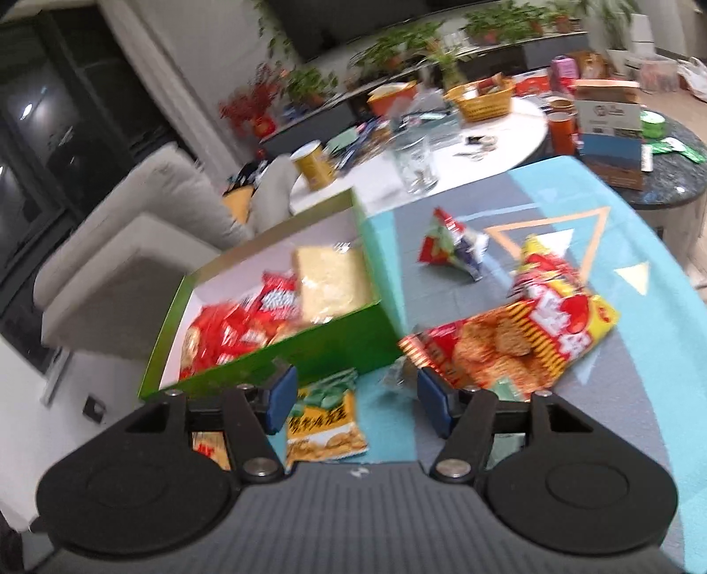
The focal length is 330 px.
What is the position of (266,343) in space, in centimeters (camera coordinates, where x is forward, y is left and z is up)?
(27.6, 8.0, -4.3)

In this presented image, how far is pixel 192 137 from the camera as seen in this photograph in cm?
180.5

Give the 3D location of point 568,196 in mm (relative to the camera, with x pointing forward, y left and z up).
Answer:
(291, -229, 106)

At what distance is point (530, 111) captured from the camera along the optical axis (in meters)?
0.682

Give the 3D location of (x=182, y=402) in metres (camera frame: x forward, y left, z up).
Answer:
(0.079, 0.049, -0.030)

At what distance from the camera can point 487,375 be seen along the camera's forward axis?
17.6 cm

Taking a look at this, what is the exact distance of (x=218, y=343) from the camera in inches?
11.58

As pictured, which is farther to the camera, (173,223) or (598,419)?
(173,223)

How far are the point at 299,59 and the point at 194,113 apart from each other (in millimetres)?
814

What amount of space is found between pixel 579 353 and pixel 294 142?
228.3 cm

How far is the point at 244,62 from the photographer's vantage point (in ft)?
5.910

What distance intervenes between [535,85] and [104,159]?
2661 mm

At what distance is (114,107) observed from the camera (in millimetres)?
1289

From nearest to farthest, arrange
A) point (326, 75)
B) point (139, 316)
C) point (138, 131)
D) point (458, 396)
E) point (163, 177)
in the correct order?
point (458, 396) → point (163, 177) → point (139, 316) → point (138, 131) → point (326, 75)

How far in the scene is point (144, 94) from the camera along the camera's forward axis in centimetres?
153.2

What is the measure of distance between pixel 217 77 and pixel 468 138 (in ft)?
6.942

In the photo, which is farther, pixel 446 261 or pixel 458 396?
pixel 446 261

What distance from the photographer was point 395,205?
623 mm

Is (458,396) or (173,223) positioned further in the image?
(173,223)

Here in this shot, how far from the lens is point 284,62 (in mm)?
1838

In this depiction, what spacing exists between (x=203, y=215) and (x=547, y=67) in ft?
7.987

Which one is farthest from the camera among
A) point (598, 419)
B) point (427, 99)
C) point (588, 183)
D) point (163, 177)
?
point (427, 99)

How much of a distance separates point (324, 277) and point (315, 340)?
8.0 centimetres
